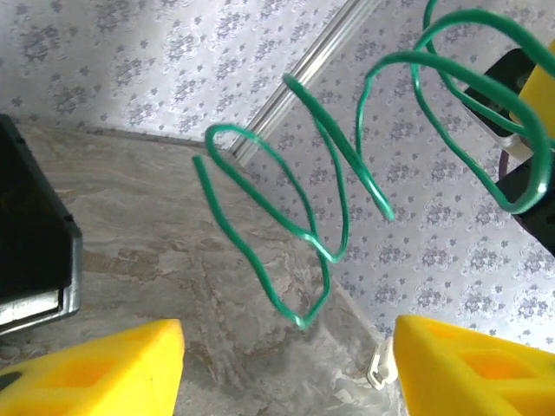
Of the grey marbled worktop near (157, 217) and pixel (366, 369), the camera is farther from pixel (366, 369).
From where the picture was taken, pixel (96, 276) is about 33.8 centimeters away.
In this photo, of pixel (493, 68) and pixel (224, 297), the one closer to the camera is pixel (493, 68).
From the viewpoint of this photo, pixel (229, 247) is 52.5 centimeters away.
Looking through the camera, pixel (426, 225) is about 68.6 centimeters away.
